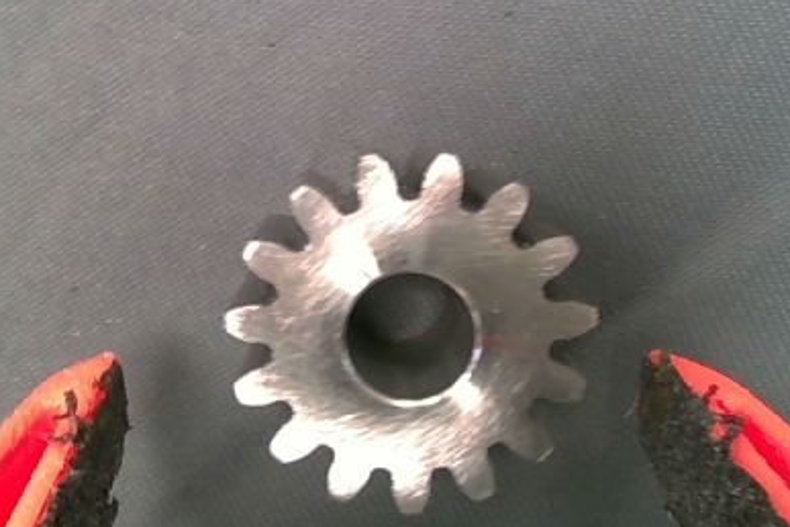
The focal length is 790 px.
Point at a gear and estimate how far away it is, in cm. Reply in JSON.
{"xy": [427, 235], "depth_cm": 9.1}
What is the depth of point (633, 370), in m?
0.113
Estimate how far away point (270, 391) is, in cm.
9.3
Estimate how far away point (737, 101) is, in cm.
10.9
